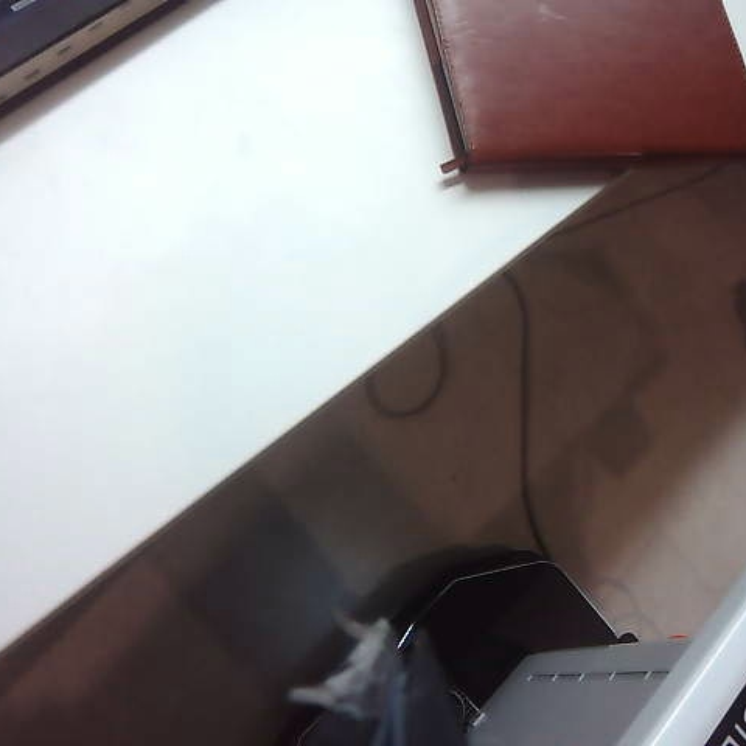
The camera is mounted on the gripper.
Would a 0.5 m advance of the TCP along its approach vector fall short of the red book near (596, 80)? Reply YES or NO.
NO

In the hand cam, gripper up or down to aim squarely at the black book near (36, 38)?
up

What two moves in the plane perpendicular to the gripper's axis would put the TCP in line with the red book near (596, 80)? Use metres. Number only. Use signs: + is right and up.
(0.081, 0.028)

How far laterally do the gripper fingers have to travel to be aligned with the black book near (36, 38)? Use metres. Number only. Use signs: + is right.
-0.183

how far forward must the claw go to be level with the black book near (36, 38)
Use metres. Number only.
0.276

